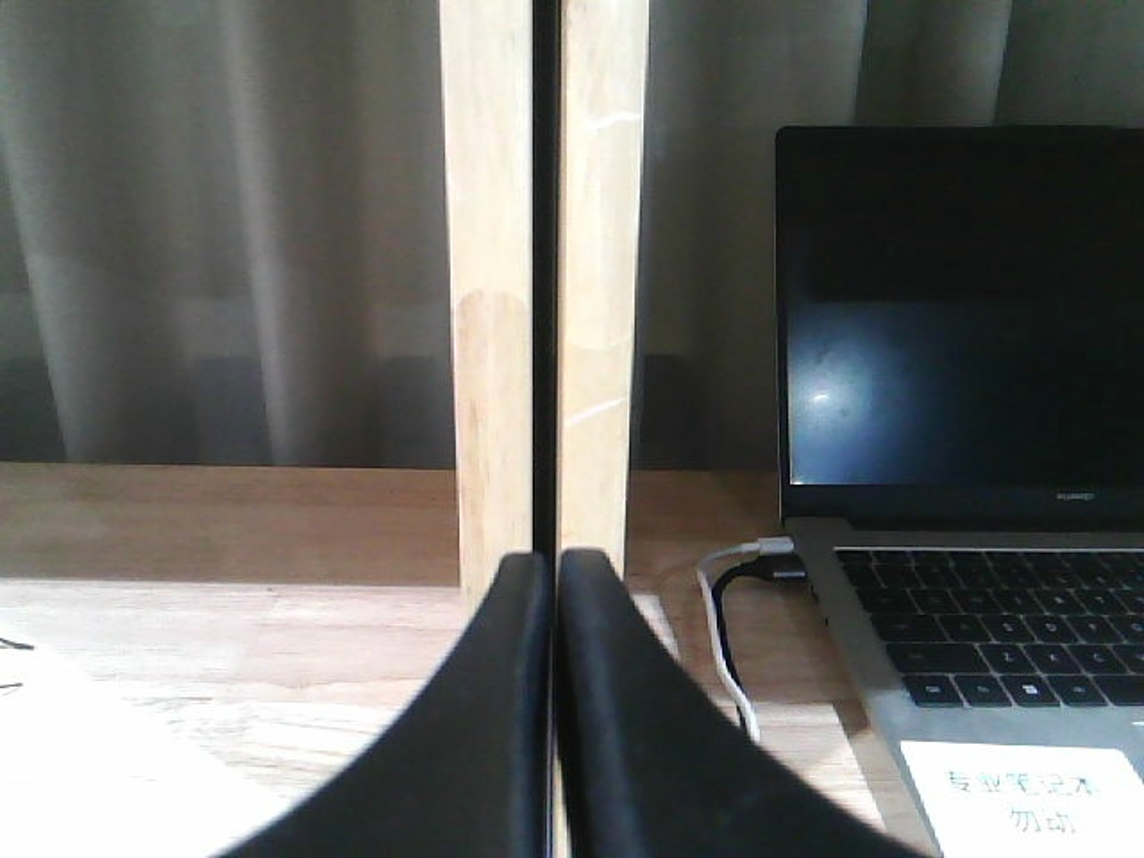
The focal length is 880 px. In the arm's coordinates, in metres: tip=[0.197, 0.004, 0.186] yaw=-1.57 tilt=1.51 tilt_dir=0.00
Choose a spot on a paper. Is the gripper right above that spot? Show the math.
Paper: at (998, 799)
Going straight down, the gripper lands: below the picture
Error right in the picture ≈ 0.156 m
Error up in the picture ≈ 0.115 m
Picture right, in the arm's axes = (cos(yaw), sin(yaw)) = (cos(-1.57), sin(-1.57)) = (0.001, -1.000)
Picture up, in the arm's axes = (-sin(yaw), cos(yaw)) = (1.000, 0.001)
Move = error right * picture right + error up * picture up = 0.156 * (0.001, -1.000) + 0.115 * (1.000, 0.001) = (0.115, -0.156) m
Goal = tip + move = (0.197, 0.004) + (0.115, -0.156) = (0.312, -0.152) m
Length of the move = sqrt(0.115^2 + (-0.156)^2) = 0.194 m
Lined up (within 0.02 m)? 0.194 >= 0.02, so no
